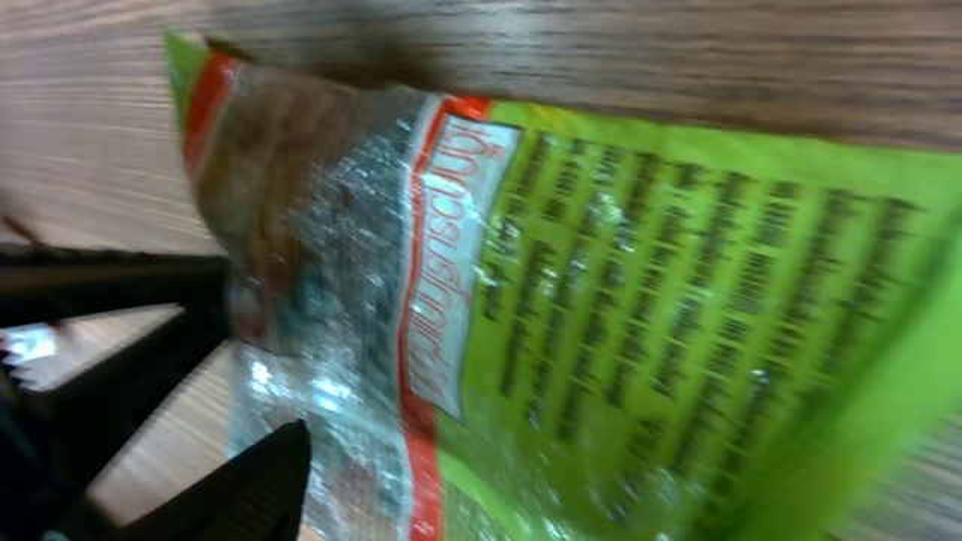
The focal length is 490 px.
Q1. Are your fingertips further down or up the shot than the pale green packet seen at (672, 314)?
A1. Down.

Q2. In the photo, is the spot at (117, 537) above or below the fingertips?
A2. Below.

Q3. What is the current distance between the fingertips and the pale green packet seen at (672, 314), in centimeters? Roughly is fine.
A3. About 5 centimetres.

